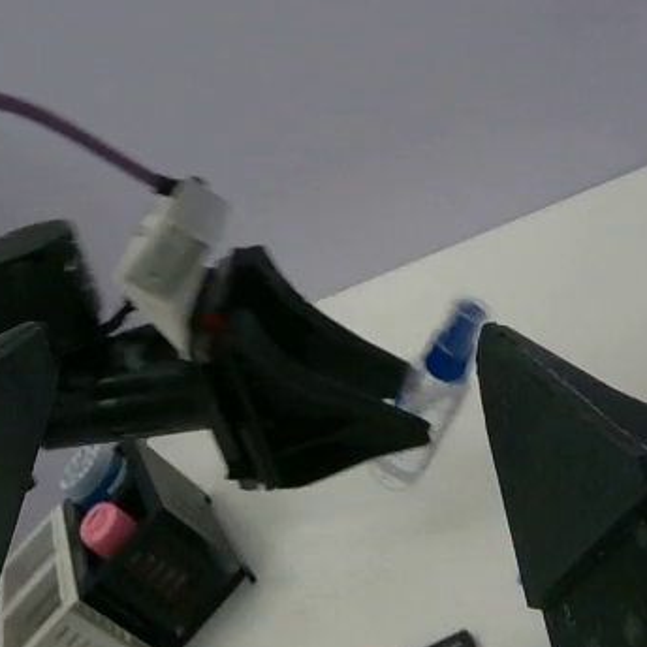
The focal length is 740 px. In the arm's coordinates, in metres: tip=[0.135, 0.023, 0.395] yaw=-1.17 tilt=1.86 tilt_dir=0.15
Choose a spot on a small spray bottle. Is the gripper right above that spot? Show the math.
Small spray bottle: at (435, 390)
Going straight down, the gripper lands: below the picture
Gap right in the picture ~ -0.034 m
Gap up in the picture ~ 0.161 m
Picture right, in the arm's axes = (cos(yaw), sin(yaw)) = (cos(-1.17), sin(-1.17)) = (0.390, -0.921)
Picture up, in the arm's axes = (-sin(yaw), cos(yaw)) = (0.921, 0.390)
Move = gap right * picture right + gap up * picture up = -0.034 * (0.390, -0.921) + 0.161 * (0.921, 0.390) = (0.135, 0.094) m
New position = tip + move = (0.135, 0.023) + (0.135, 0.094) = (0.270, 0.117) m
Distance to move = sqrt(0.135**2 + 0.094**2) = 0.165 m
Lined up (within 0.02 m)? 0.165 >= 0.02, so no
